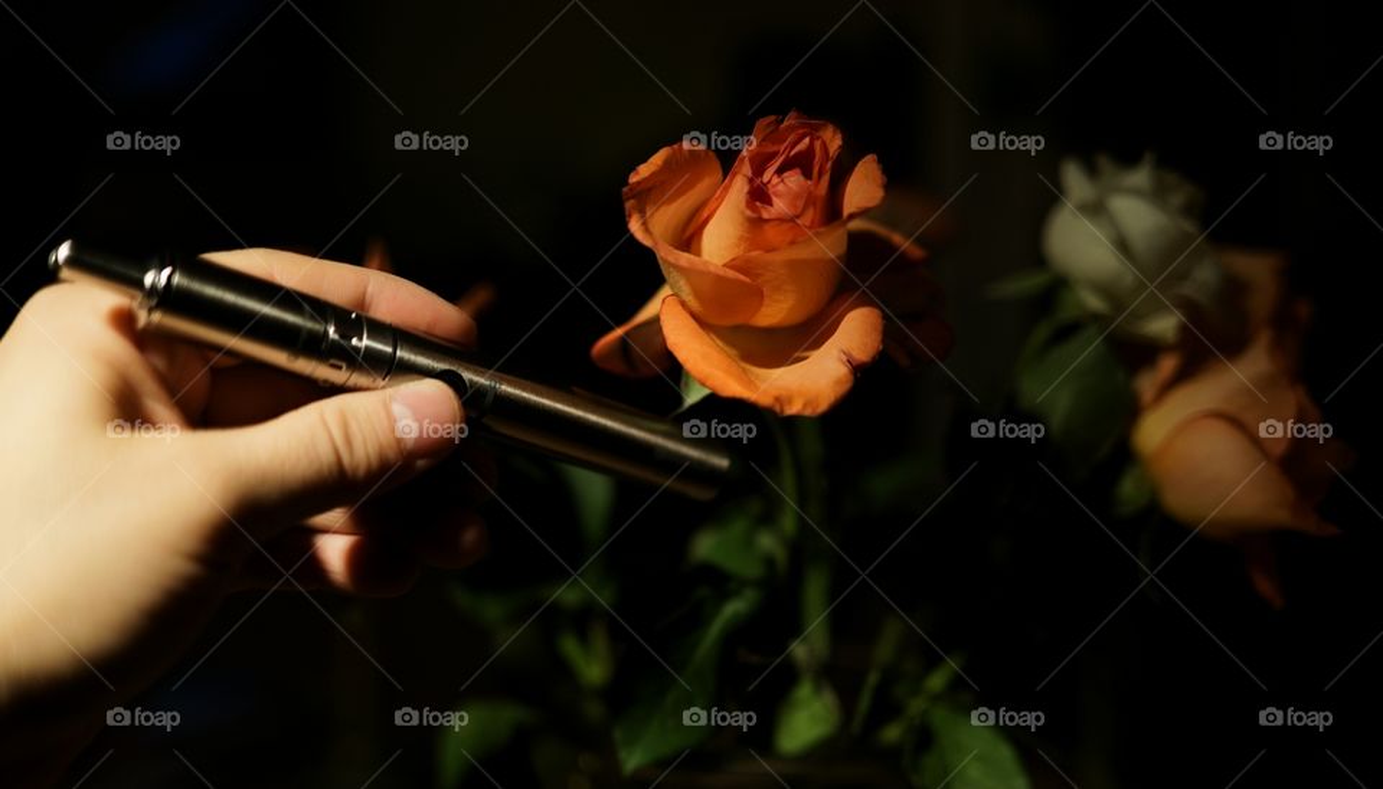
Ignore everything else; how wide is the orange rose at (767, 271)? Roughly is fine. I'd estimate 73 mm.
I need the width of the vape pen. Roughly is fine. About 12 mm across.
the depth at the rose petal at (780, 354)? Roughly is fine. Looks like 350 mm.
